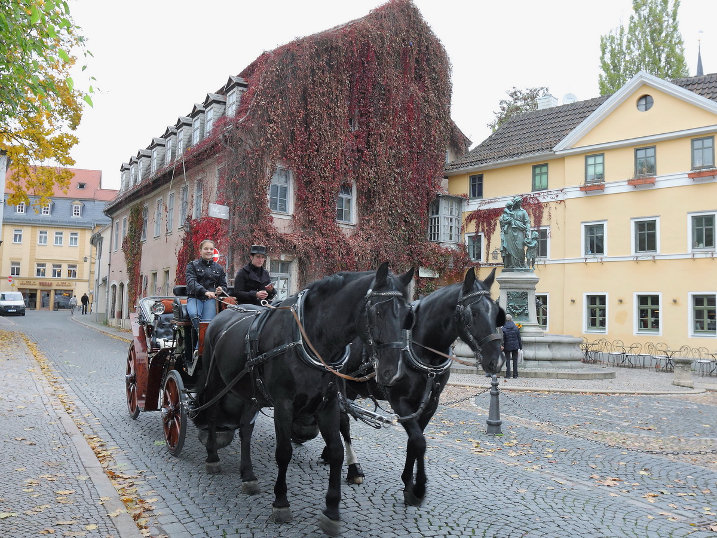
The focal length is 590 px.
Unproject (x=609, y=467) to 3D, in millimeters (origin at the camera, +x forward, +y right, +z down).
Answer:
(6746, 2878, 2269)

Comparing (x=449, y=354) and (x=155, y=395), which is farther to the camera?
(x=155, y=395)

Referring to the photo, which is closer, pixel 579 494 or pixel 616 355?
pixel 579 494

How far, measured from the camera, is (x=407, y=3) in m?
27.1

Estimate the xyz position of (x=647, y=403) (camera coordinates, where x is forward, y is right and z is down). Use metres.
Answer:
(11.96, 5.87, 2.74)

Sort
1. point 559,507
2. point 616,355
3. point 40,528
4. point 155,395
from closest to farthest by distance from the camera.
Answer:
point 40,528 < point 559,507 < point 155,395 < point 616,355

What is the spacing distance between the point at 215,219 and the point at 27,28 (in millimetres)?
13337

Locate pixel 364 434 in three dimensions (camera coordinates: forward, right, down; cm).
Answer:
(789, 8, 222)

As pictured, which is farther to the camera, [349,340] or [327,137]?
[327,137]

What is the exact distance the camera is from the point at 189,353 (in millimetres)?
6863

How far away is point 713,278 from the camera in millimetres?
21891

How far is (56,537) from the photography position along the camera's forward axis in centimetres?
418

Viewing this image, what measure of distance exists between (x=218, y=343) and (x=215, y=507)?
1594 mm

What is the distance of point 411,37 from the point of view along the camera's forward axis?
89.6 ft

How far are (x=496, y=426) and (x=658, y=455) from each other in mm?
2026

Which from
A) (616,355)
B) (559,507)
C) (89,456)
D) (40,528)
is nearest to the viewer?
(40,528)

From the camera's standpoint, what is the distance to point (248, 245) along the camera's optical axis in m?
21.0

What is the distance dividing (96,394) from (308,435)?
241 inches

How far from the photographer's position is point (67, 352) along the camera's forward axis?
17812mm

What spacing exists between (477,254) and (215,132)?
14464mm

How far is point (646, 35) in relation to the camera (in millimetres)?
34344

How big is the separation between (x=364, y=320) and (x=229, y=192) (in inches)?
696

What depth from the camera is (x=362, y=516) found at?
15.6 ft
